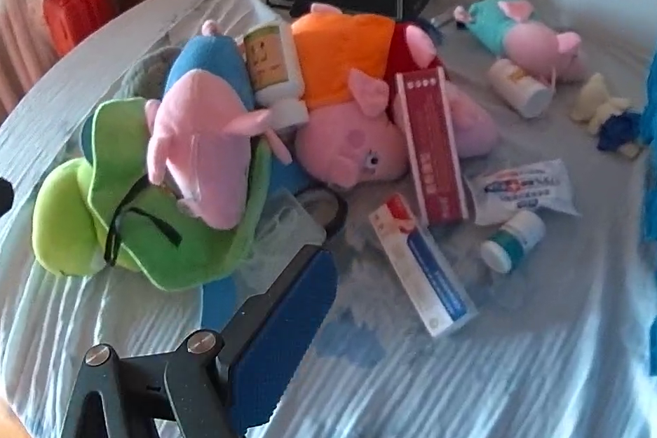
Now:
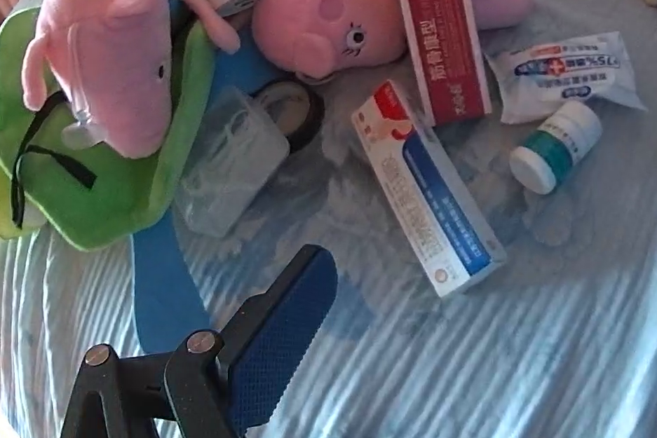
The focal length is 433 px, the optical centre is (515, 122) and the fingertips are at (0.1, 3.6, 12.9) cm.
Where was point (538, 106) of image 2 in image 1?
[500, 214]
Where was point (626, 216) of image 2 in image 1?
[564, 289]
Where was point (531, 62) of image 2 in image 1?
[496, 182]
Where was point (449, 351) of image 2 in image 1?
[437, 376]
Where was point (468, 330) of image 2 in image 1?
[451, 362]
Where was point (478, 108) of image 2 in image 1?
[458, 214]
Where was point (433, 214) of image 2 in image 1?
[428, 281]
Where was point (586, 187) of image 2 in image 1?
[534, 269]
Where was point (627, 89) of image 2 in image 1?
[566, 201]
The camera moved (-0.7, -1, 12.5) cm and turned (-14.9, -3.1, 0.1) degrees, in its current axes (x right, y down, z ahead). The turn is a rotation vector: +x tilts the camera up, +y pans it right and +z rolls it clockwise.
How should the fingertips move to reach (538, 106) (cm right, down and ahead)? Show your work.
In image 1: (500, 214)
Lens distortion: too large to triangulate
Estimated depth ≈ 28.9 cm
Right of the camera = (x − centre x) × depth / focal length = (538 − 515) × 28.9 / 433 = 1.5 cm
Down from the camera = (y − centre y) × depth / focal length = (106 − 122) × 28.9 / 433 = -1.1 cm
From the fingertips = (right, down, depth) − fingertips = (1.5, -1.1, 28.9) − (0.1, 3.6, 12.9) = (1.4, -4.7, 16.0) cm
If I closed now, would that point be between the fingertips? no
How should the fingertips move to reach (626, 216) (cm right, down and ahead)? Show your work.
In image 1: (564, 289)
Lens distortion: too large to triangulate
Estimated depth ≈ 26.9 cm
Right of the camera ≈ 7.2 cm
Down from the camera ≈ 6.1 cm
From the fingertips = (right, down, depth) − fingertips = (7.2, 6.1, 26.9) − (0.1, 3.6, 12.9) = (7.1, 2.5, 14.0) cm
If I closed now, would that point be between the fingertips? no
